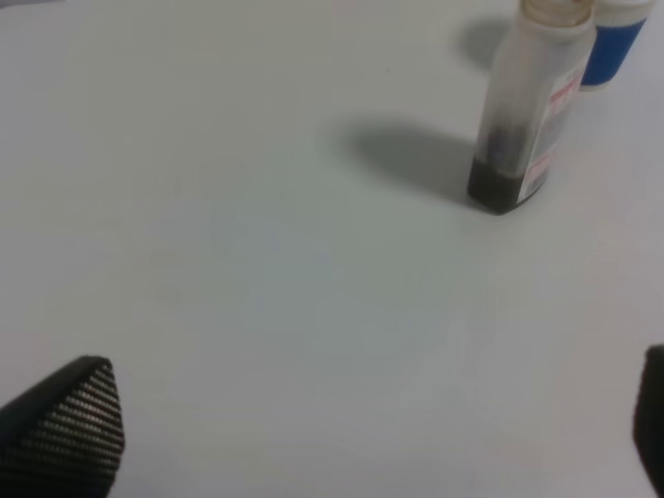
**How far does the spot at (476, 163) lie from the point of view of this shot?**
approximately 16.1 inches

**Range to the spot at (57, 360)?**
approximately 13.9 inches

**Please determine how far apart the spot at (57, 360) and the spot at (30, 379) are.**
approximately 0.6 inches

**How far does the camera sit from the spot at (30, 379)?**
approximately 13.6 inches

